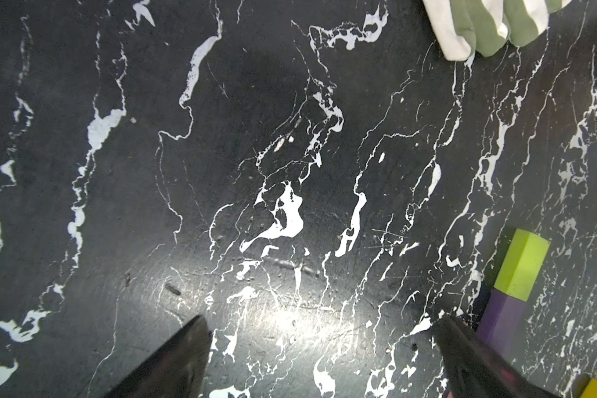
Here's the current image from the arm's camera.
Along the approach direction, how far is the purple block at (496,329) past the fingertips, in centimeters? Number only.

9

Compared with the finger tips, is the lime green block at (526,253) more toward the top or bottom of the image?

top

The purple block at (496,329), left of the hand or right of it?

right

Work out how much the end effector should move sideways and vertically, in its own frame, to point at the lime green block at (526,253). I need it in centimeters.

right 19 and down 7

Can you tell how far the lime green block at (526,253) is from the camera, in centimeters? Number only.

23

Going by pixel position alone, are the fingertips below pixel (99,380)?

no

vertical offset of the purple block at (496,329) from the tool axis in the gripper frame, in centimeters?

down 13

